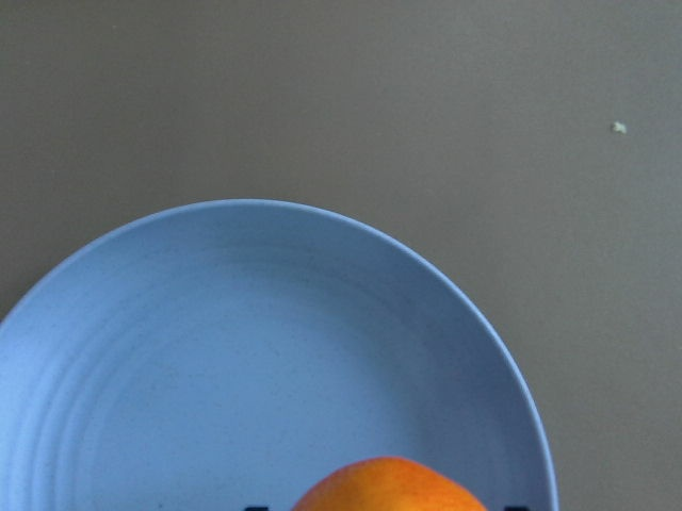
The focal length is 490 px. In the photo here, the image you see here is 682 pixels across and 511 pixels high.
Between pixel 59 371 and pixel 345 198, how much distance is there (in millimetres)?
139

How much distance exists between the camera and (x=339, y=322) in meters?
0.210

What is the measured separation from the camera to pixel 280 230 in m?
0.199

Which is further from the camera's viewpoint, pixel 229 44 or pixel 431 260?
pixel 229 44

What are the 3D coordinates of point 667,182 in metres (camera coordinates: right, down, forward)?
(0.145, -0.032, 0.219)

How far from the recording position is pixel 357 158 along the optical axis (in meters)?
0.227

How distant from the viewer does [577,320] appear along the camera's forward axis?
21.2 cm

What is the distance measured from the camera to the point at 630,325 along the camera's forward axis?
210mm

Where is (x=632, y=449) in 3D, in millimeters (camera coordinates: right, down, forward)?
(120, 81, 202)

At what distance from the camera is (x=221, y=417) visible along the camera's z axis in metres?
0.207

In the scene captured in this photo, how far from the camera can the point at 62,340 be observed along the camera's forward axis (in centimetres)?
19.7

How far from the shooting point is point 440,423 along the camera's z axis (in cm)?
19.8

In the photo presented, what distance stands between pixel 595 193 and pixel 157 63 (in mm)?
214

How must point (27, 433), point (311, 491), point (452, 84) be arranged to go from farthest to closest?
point (452, 84)
point (27, 433)
point (311, 491)

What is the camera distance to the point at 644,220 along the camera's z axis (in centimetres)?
21.7

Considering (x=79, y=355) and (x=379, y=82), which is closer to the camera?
(x=79, y=355)

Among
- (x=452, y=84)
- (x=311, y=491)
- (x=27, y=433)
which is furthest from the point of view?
(x=452, y=84)

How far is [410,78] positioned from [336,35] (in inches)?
1.66

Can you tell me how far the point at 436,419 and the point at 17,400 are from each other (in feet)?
0.542

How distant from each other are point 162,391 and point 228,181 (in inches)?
3.82

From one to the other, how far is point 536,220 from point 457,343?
7.1 centimetres

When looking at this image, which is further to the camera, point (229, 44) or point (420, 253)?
point (229, 44)

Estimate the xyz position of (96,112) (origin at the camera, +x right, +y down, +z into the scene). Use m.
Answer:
(-0.119, -0.068, 0.237)
